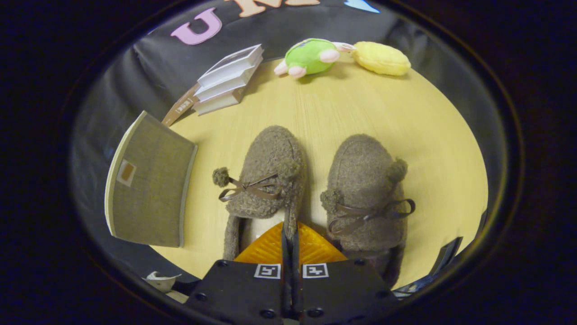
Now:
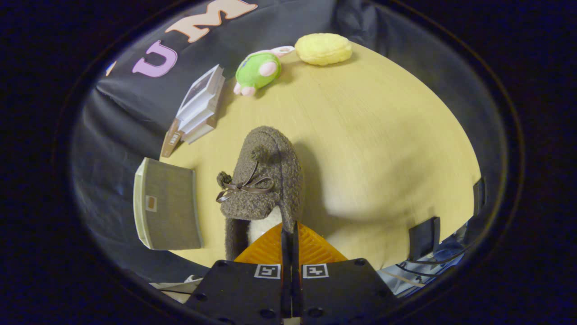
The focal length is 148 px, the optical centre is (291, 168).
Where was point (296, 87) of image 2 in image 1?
[348, 84]
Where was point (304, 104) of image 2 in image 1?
[361, 102]
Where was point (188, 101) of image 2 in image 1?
[219, 66]
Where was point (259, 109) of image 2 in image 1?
[302, 95]
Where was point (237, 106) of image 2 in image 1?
[273, 87]
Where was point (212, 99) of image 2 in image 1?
[248, 70]
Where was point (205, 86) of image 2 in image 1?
[246, 56]
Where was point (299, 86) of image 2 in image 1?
[351, 84]
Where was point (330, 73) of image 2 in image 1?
[385, 82]
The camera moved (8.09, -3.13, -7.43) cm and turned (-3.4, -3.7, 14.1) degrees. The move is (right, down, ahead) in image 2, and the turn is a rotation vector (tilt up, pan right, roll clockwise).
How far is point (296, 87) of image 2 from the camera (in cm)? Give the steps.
Match in image 1: (348, 84)
Lens distortion: too large to triangulate
Depth by eye ≈ 32.2 cm
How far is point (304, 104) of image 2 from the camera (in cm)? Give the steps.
Match in image 1: (361, 102)
Lens distortion: too large to triangulate
Depth by eye ≈ 29.6 cm
